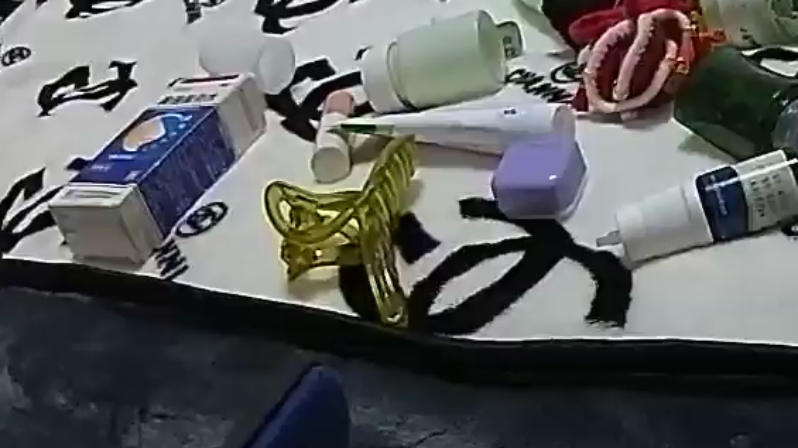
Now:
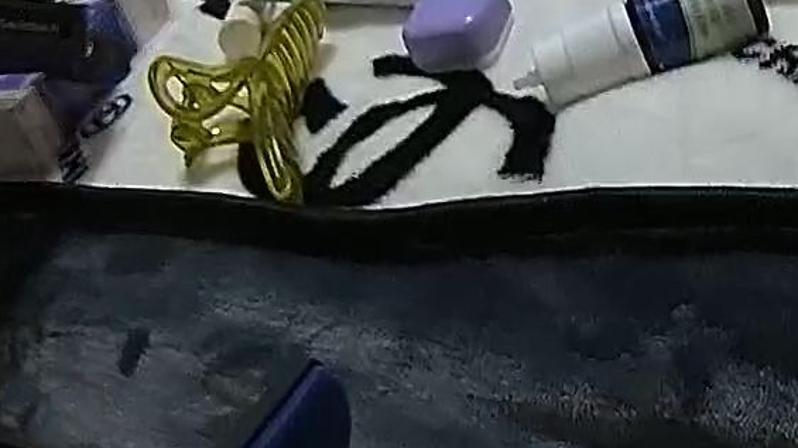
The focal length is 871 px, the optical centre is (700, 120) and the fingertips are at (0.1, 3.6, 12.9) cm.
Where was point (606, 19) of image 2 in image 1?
[678, 193]
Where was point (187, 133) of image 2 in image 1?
[295, 252]
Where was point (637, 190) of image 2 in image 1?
[709, 343]
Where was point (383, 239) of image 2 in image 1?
[486, 366]
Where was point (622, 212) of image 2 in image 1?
[695, 360]
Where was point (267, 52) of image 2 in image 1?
[370, 187]
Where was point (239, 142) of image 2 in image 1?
[341, 264]
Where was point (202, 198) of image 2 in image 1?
[317, 314]
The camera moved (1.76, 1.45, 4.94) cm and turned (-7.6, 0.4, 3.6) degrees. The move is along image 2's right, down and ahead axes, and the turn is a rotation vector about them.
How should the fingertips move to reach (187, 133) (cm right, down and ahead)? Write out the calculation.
Match in image 1: (295, 252)
Lens distortion: too large to triangulate
Estimated depth ≈ 24.8 cm
Right of the camera ≈ -16.7 cm
Down from the camera ≈ 0.4 cm
Offset = (right, down, depth) − fingertips = (-16.7, 0.4, 24.8) − (0.1, 3.6, 12.9) = (-16.8, -3.2, 11.9) cm
Between the fingers? no
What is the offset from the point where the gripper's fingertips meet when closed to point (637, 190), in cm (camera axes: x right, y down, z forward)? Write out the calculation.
Match in image 1: (709, 343)
Lens distortion: small
With the camera's turn undone = (709, 343) rotated by (7.6, -0.4, -3.6) degrees = (713, 223)
Disparity in x = 713 − 637 = 76 px
Pixels from centre = 713 − 700 = 13 px
Depth = (focal length × move right − pixels from centre × move ahead) / disparity = (871 × 1.76 − 13 × 4.94) / 76 = (1532.96 − 64.22) / 76 = 1468.74 / 76 = 19.3 cm
Right of the camera = (x − centre x) × depth / focal length = (637 − 700) × 19.3 / 871 = -1.4 cm
Down from the camera = (y − centre y) × depth / focal length = (190 − 120) × 19.3 / 871 = 1.6 cm
Offset = (right, down, depth) − fingertips = (-1.4, 1.6, 19.3) − (0.1, 3.6, 12.9) = (-1.5, -2.0, 6.4) cm
Between the fingers? no
